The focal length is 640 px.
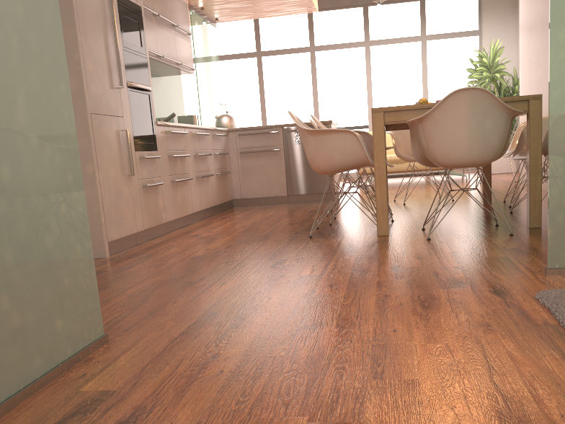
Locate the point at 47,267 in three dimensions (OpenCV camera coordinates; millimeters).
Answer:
(-660, 155, 1791)

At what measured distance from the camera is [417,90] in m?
12.0

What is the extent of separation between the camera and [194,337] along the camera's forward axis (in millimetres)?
2076

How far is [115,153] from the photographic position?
4.37m

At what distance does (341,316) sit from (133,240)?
272 centimetres

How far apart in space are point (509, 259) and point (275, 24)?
10.1m

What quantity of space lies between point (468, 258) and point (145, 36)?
10.5ft

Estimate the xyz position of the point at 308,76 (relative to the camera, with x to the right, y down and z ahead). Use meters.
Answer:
(0.50, -2.54, 12.33)

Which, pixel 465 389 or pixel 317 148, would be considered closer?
pixel 465 389

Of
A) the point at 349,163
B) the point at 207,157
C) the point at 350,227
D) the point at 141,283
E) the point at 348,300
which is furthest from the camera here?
the point at 207,157

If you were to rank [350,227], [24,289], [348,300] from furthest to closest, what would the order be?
[350,227] > [348,300] > [24,289]

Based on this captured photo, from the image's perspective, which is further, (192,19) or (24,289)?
(192,19)

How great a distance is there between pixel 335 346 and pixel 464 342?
37cm

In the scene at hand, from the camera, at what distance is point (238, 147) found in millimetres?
7455

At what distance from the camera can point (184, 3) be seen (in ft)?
23.9

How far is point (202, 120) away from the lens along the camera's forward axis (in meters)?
9.14

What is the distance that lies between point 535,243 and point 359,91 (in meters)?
9.10

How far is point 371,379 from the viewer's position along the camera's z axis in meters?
1.56

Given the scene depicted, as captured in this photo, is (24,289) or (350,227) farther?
(350,227)

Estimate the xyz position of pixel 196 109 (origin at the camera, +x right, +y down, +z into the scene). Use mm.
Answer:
(-1675, -1969, 12741)

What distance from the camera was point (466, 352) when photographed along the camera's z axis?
1.71 m

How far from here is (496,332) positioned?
187cm

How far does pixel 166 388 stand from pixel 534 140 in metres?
3.09
